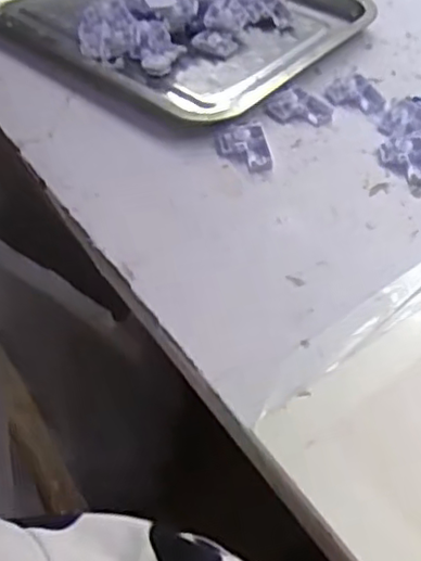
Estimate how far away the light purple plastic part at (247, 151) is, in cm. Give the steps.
Opposite edges: (215, 148), (269, 148)
Actual span ≈ 4.3 cm
Span in pixels = 269 - 215 = 54 px
Focal length ≈ 700 px
Depth = focal length × actual span / span in pixels = 700 × 4.3 / 54 = 55.7 cm
